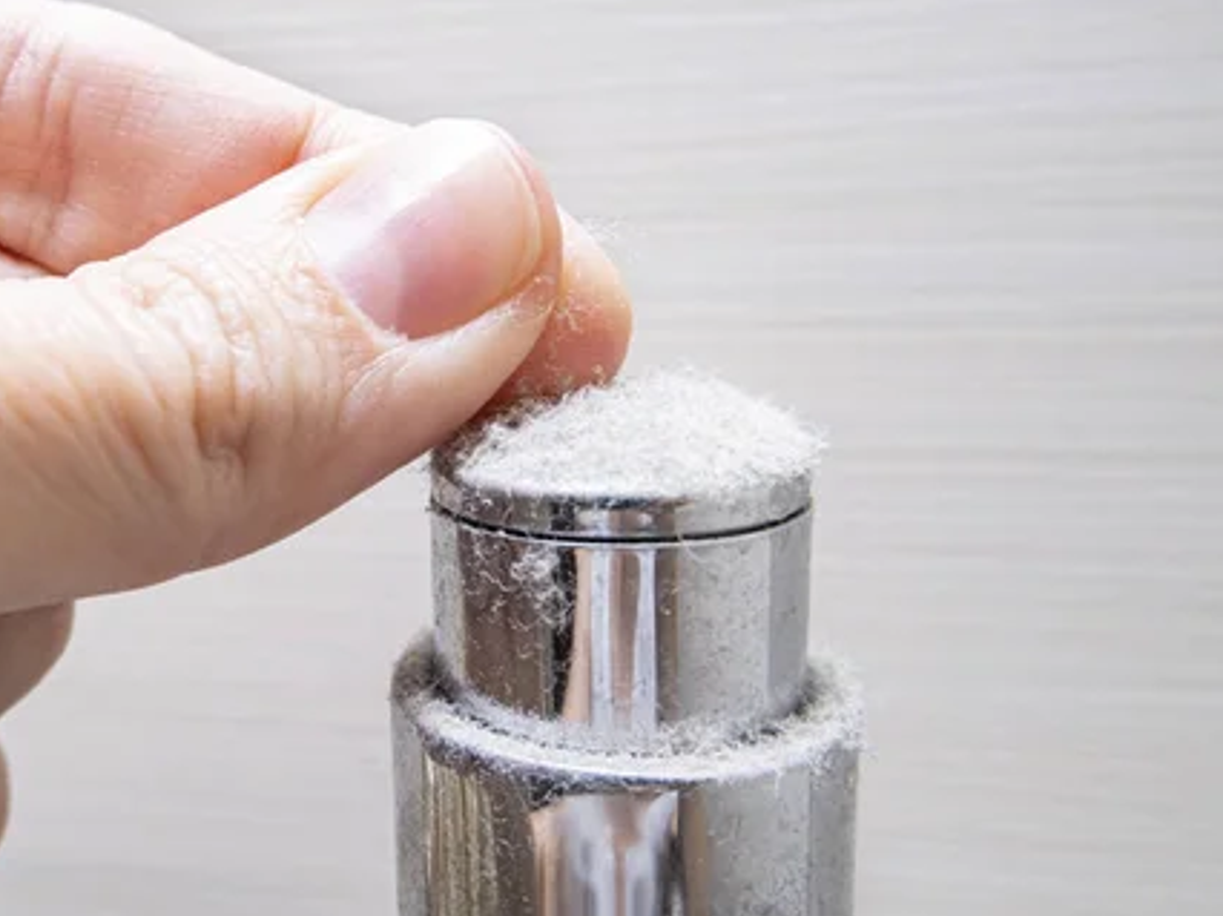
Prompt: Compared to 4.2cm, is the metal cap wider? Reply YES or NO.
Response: NO

